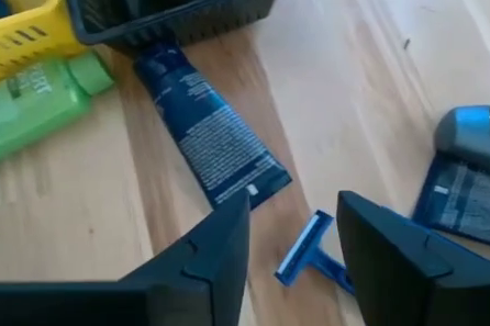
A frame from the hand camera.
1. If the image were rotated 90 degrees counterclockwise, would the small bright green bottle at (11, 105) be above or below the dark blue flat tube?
below
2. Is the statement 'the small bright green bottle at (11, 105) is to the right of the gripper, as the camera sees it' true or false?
false
